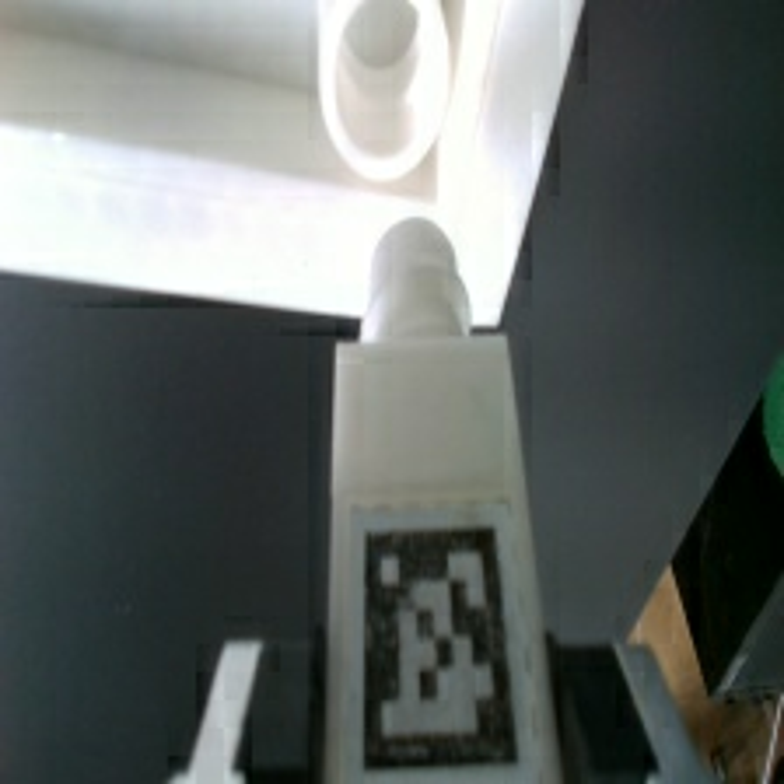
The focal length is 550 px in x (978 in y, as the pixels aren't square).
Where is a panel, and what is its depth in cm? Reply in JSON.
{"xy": [176, 211], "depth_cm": 14.7}
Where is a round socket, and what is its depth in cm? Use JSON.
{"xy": [386, 71], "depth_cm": 16.0}
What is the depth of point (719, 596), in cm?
96.0
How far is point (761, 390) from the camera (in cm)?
25.0
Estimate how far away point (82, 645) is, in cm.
27.6
